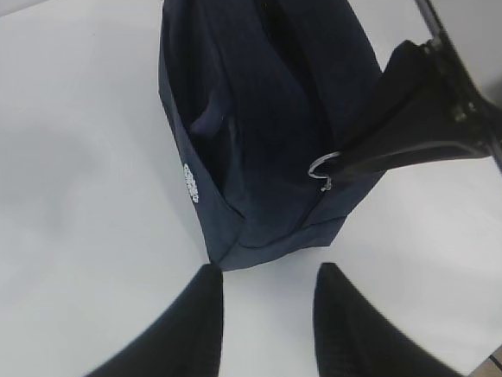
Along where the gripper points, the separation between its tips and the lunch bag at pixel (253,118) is 5.4 inches.
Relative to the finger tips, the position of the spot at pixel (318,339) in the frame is lower.
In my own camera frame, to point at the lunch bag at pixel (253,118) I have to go up.
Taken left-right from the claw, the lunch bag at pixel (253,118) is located 0.3 inches to the left.
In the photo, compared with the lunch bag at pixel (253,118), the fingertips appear lower.
